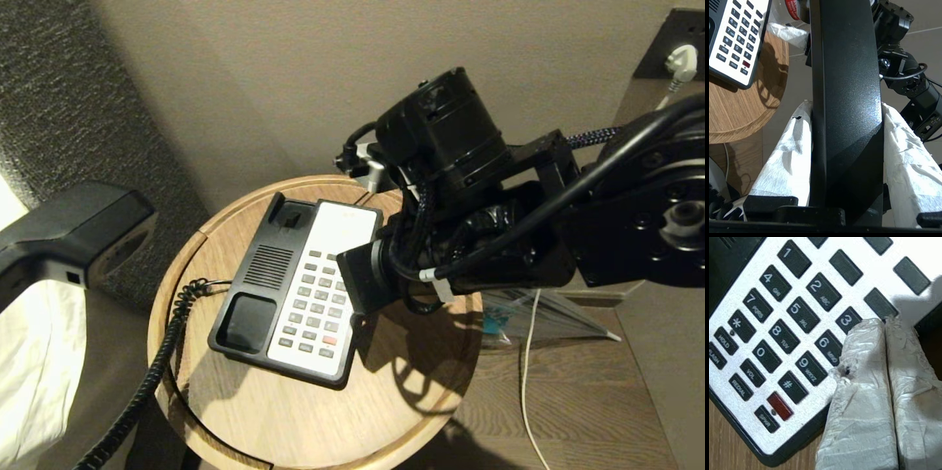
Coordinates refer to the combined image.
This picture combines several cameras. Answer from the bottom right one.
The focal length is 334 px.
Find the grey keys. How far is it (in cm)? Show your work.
Pixel: (791, 312)
Endpoints: (792, 303), (814, 327)
Apparent span = sqrt((814 - 792)**2 + (327 - 303)**2) = 33 px
True span ~ 1.5 cm
Depth = focal length * true span / apparent span = 334 * 1.5 / 33 = 15.2 cm
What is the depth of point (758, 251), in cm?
14.9
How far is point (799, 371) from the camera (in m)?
0.16
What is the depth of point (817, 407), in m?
0.16
